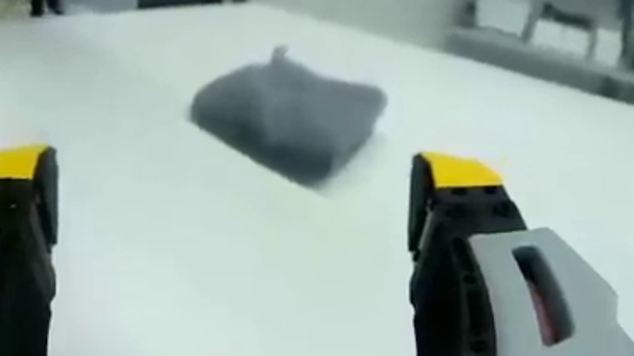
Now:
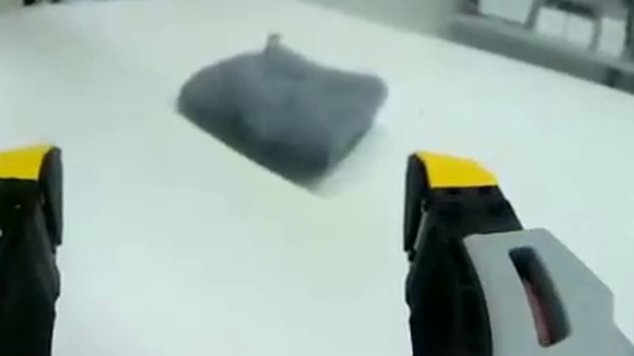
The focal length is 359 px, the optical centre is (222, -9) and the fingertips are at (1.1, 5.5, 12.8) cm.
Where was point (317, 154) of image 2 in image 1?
[321, 159]
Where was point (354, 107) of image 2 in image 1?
[355, 115]
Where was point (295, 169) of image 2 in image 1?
[300, 174]
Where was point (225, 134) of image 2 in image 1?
[235, 140]
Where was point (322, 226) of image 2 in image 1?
[324, 229]
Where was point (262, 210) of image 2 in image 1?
[271, 210]
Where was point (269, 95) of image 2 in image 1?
[276, 104]
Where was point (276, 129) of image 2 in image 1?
[283, 136]
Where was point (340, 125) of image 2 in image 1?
[343, 133]
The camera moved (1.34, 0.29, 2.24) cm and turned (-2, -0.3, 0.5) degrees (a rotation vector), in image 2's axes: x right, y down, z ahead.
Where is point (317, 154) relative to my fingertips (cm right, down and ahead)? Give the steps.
In image 1: (321, 159)
Lens distortion: too large to triangulate
Depth ≈ 28.6 cm
Right of the camera ≈ 8.4 cm
Down from the camera ≈ 14.3 cm
Offset = (right, down, depth) - fingertips = (8.4, 14.3, 28.6) - (1.1, 5.5, 12.8) = (7.3, 8.8, 15.8) cm
Between the fingers? no
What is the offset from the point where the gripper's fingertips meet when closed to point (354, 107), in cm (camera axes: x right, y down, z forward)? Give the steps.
In image 1: (355, 115)
Lens distortion: too large to triangulate
Depth ≈ 34.1 cm
Right of the camera ≈ 13.6 cm
Down from the camera ≈ 12.0 cm
Offset = (right, down, depth) - fingertips = (13.6, 12.0, 34.1) - (1.1, 5.5, 12.8) = (12.5, 6.5, 21.3) cm
Between the fingers? no
